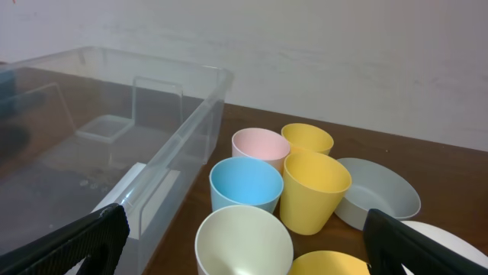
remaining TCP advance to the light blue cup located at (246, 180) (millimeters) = 176
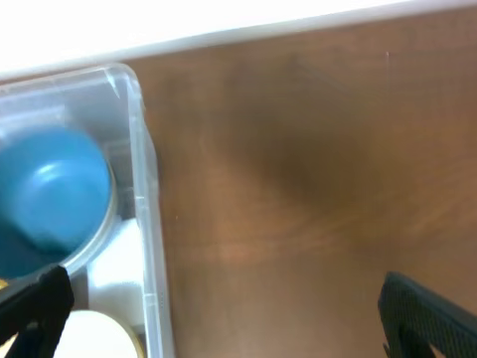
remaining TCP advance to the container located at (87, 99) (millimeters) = 278
